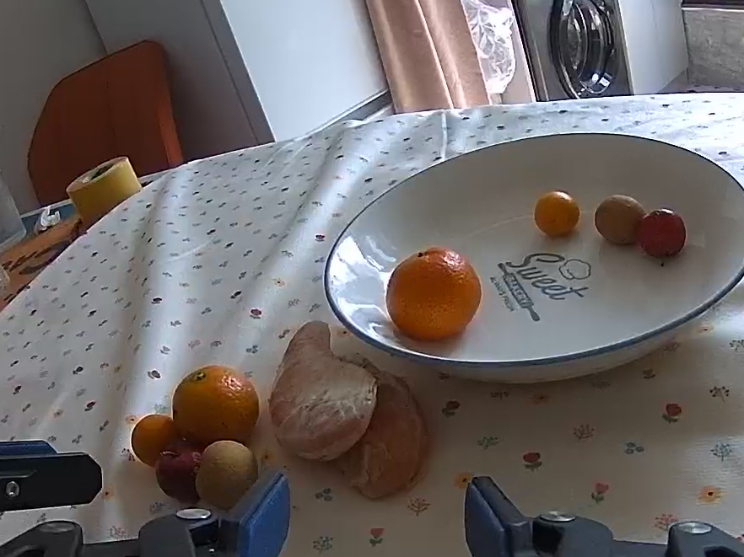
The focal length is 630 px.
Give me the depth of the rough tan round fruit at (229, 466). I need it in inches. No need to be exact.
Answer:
10 in
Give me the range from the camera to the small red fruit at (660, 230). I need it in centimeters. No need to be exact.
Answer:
28 cm
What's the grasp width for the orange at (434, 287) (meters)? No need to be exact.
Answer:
0.04 m
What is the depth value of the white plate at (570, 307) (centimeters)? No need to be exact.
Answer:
28 cm
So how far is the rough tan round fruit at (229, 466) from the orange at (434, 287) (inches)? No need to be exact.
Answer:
5 in
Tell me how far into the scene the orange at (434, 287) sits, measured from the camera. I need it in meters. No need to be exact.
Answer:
0.27 m
